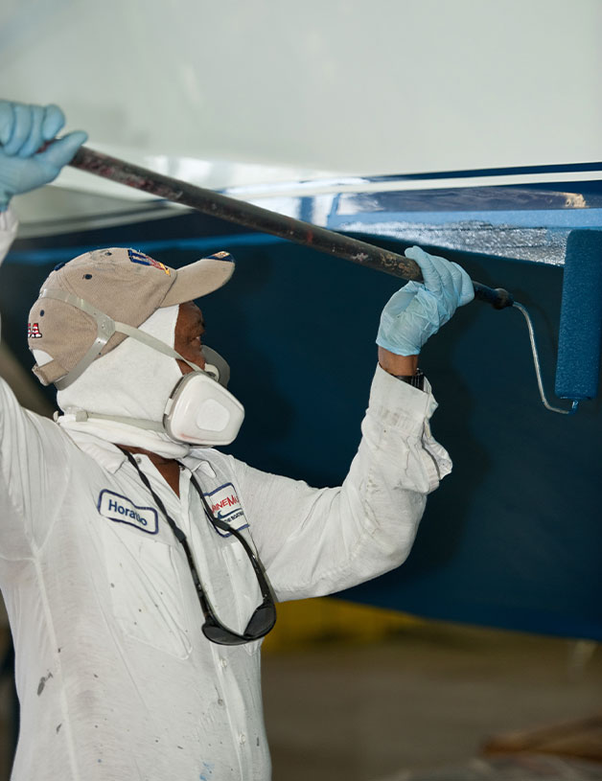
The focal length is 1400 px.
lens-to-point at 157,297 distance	1.81 m.
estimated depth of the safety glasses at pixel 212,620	1.74 m.
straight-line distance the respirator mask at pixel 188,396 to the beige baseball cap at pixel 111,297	0.16 m.
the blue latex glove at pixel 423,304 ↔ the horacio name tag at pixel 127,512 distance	0.47 m.
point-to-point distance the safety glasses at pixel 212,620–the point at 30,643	0.22 m.
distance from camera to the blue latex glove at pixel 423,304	1.83 m.
